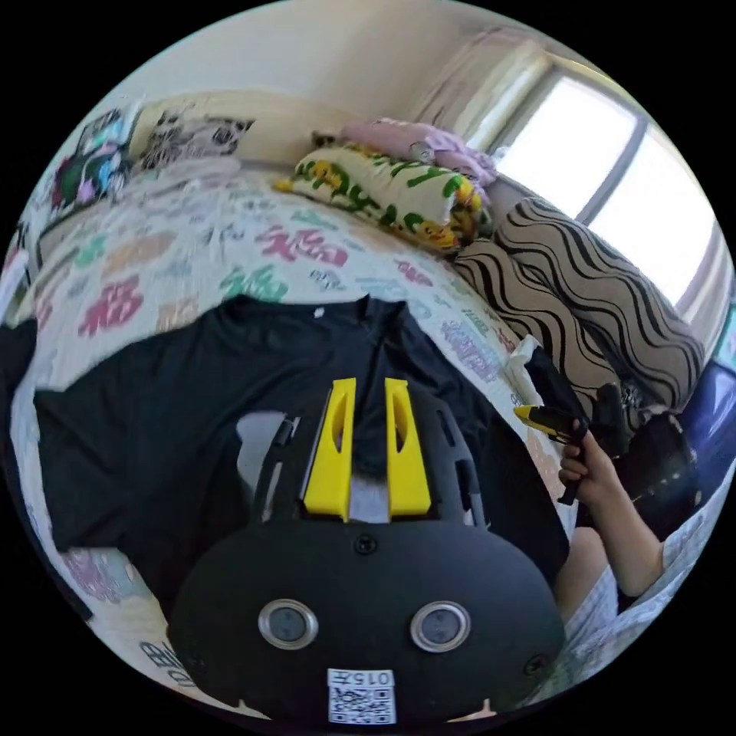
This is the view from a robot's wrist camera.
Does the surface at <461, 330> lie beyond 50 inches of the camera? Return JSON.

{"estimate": false}

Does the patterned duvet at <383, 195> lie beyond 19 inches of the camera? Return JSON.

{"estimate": true}

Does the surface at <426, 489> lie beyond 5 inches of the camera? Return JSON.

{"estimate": false}

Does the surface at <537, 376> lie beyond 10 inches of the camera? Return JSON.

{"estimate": true}

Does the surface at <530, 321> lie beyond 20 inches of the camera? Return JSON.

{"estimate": true}

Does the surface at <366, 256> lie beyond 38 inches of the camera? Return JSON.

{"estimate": false}

